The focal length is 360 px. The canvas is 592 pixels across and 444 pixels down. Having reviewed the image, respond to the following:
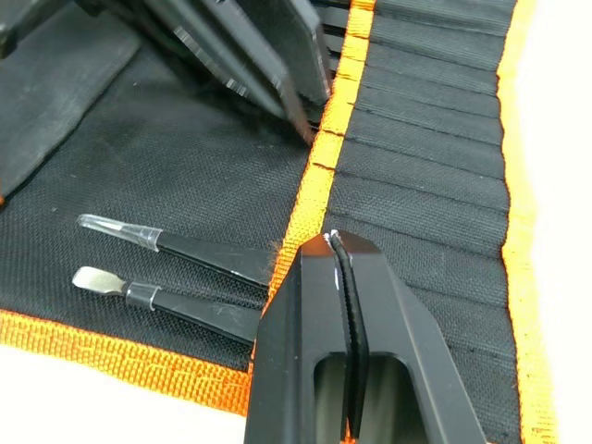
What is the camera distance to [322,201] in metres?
0.114

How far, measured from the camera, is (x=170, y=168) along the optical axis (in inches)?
4.72

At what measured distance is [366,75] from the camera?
5.78 inches

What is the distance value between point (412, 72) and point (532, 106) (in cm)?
4.8

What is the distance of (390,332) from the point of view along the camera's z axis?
0.198ft

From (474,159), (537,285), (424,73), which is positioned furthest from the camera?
(424,73)

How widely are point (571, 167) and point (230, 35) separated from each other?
0.120 metres

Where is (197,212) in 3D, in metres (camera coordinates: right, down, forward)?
(-0.029, -0.002, 0.111)

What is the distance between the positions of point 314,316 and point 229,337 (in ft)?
0.131

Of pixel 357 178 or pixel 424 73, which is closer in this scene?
pixel 357 178

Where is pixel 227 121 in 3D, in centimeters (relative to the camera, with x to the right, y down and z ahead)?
(-2.4, -3.4, 12.9)

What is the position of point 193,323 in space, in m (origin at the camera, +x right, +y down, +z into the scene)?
(-0.026, 0.027, 0.094)

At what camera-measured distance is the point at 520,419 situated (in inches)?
3.30

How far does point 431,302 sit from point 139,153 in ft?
0.339

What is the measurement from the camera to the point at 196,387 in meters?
0.088

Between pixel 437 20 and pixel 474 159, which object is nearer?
pixel 474 159

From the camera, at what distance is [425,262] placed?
10.5 cm

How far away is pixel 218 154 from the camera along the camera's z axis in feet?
0.403

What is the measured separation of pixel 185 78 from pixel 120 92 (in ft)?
0.080

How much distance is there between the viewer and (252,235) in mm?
108

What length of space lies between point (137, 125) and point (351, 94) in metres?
0.079

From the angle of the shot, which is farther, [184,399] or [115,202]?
[115,202]

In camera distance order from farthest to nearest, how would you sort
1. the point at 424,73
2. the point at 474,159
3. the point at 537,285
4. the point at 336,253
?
the point at 424,73 > the point at 474,159 > the point at 537,285 > the point at 336,253
